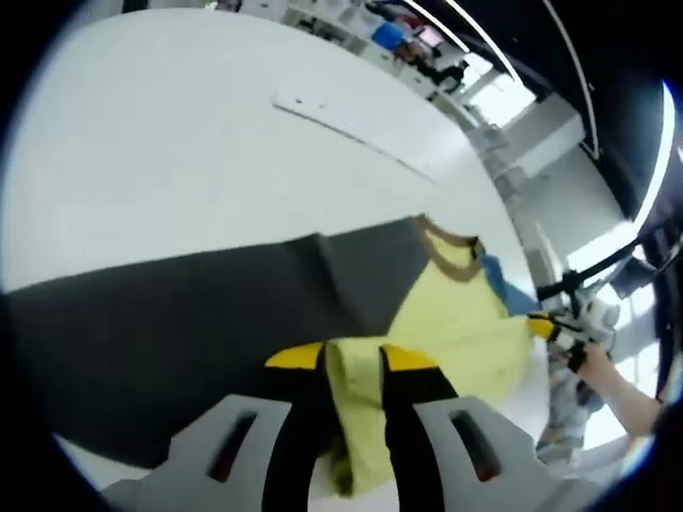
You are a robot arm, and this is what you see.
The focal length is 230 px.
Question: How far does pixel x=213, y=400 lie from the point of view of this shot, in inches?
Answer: 3.2 inches

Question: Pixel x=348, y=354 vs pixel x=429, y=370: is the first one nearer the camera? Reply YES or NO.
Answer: NO

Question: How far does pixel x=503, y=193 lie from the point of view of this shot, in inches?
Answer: 104.6 inches

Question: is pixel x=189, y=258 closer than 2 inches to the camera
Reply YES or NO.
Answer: NO

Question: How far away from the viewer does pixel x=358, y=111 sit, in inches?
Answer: 12.2 inches

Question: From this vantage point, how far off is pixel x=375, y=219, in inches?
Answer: 8.3 inches

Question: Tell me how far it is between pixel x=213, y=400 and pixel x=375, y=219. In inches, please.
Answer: 7.6 inches

